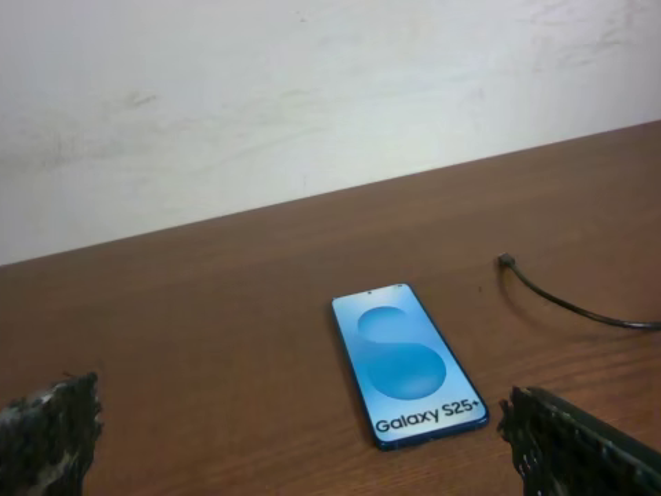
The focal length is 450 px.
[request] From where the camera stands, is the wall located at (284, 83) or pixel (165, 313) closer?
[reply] pixel (165, 313)
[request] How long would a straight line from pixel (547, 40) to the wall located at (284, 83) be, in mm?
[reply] 375 mm
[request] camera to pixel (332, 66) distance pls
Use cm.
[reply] 57.3 cm
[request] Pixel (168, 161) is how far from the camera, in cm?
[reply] 57.3 cm
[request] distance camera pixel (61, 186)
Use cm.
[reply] 55.2 cm
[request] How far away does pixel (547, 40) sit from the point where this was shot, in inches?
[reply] 24.9 in
